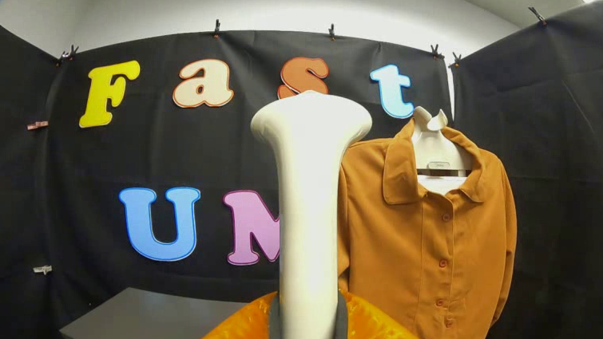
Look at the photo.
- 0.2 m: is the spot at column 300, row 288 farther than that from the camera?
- nope
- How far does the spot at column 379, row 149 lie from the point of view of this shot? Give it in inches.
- It's 17.0 in away.
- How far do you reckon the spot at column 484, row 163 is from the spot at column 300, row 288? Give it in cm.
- roughly 48.5 cm
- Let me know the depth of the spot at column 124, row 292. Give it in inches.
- About 19.2 in.
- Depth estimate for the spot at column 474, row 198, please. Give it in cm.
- Its depth is about 41.6 cm.
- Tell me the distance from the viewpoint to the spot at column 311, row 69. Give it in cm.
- It's about 99.9 cm away.
